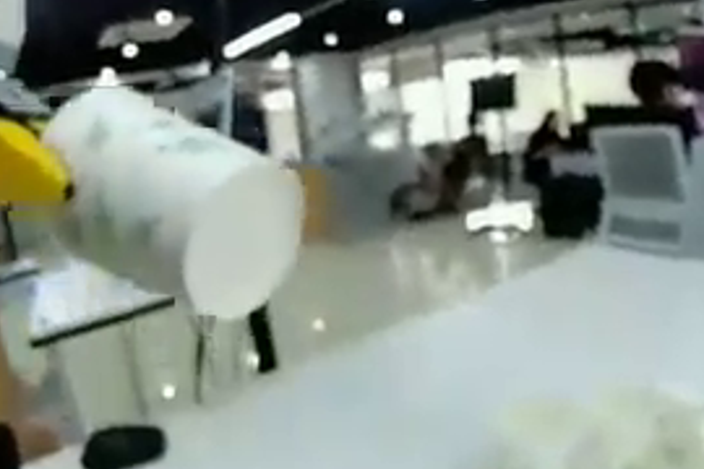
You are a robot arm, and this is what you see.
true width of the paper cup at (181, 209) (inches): 2
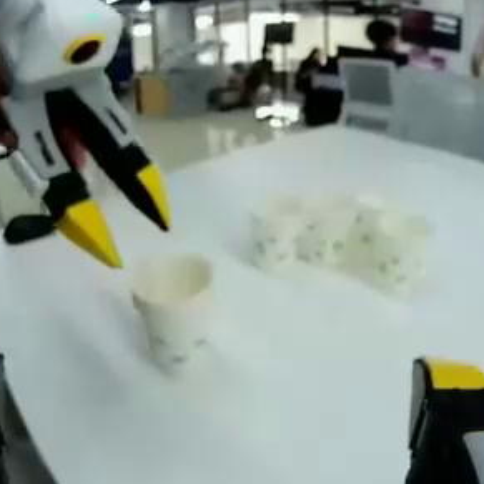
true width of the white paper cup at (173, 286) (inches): 2
